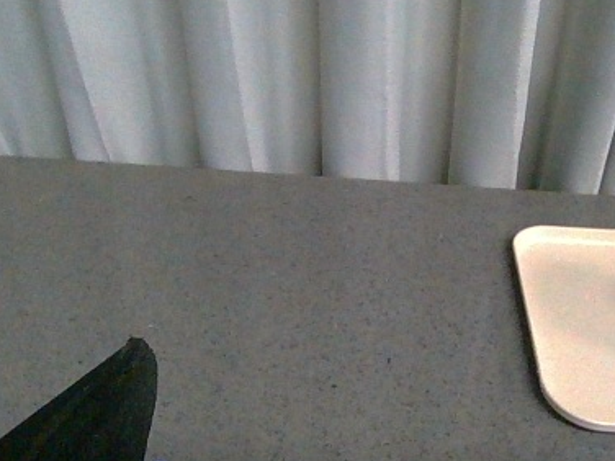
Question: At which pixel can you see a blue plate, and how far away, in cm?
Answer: No blue plate in view

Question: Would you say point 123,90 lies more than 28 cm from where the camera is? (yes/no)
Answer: Yes

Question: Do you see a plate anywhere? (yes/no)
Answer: Yes

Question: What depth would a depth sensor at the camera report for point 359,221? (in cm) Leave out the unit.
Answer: 61.0

